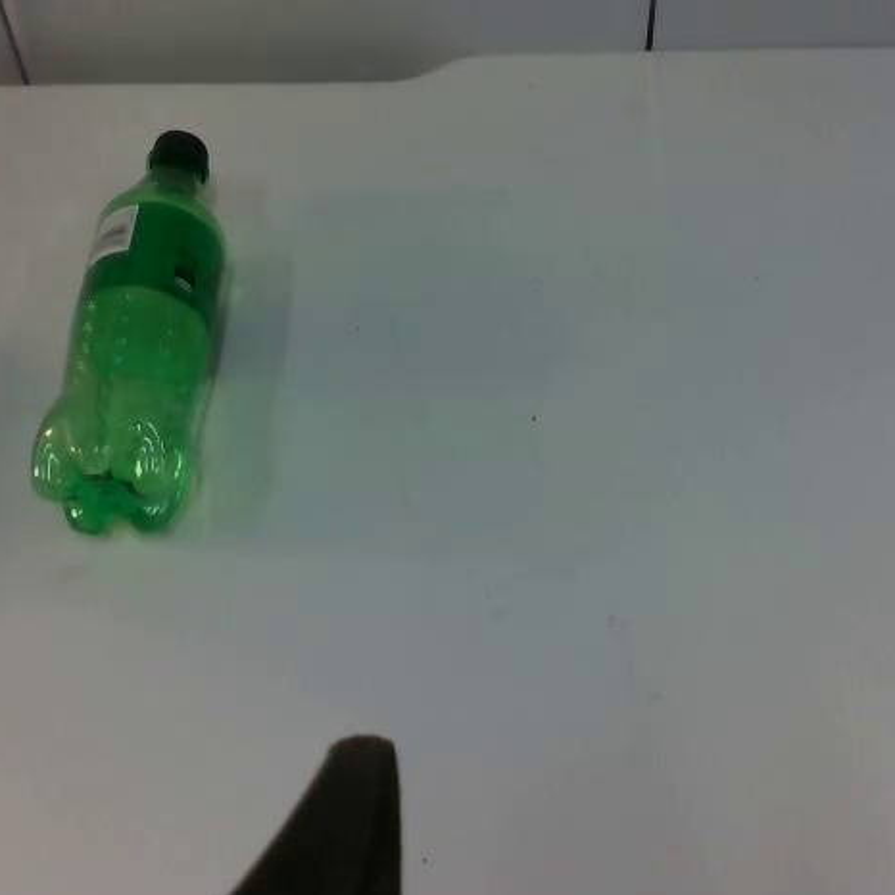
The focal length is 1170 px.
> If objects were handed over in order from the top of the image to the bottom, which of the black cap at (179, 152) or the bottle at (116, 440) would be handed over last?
the bottle
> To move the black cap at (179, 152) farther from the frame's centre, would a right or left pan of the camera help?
right
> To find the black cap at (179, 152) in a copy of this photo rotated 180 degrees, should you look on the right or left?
right
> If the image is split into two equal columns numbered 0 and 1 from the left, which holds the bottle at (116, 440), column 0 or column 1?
column 0
